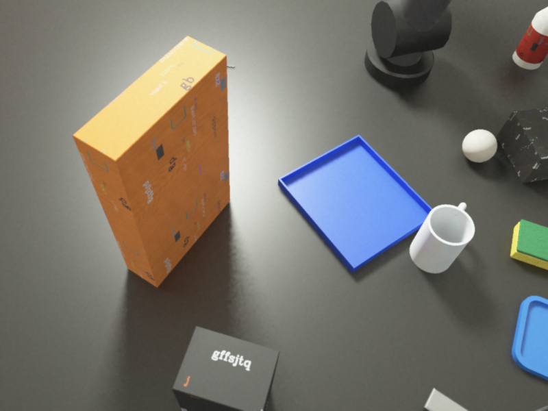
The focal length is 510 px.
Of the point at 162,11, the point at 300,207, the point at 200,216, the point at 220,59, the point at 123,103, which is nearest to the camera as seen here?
the point at 123,103

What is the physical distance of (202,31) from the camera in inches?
41.90

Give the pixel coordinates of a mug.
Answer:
(448, 229)

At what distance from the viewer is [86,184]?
0.84 meters

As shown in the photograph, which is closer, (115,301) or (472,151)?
(115,301)

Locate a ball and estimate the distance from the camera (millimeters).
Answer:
(479, 146), 876 millimeters

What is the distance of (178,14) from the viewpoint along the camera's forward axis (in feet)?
3.57

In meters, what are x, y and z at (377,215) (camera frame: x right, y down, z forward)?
(0.169, 0.016, 0.842)

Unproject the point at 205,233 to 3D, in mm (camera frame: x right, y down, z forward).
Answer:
(-108, 45, 808)

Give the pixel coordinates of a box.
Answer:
(162,157)

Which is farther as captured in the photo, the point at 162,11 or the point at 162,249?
the point at 162,11

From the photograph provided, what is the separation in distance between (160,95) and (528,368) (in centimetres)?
60.9

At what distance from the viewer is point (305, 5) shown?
1.13m

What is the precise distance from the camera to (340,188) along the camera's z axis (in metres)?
0.87

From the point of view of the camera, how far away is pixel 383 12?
93.5cm

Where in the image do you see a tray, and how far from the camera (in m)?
(355, 201), 0.854 m

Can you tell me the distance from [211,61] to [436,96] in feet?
1.88

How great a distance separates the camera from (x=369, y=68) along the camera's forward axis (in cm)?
101.3

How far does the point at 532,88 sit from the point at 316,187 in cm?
51.9

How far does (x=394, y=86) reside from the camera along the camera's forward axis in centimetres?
100.2

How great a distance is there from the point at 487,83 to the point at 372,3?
1.038ft
